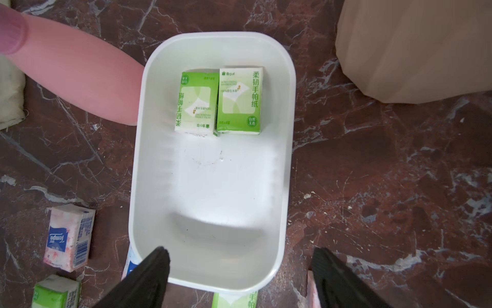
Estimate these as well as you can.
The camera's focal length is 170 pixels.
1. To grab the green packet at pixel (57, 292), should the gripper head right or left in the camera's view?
left
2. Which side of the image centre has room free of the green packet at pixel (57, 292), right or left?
right
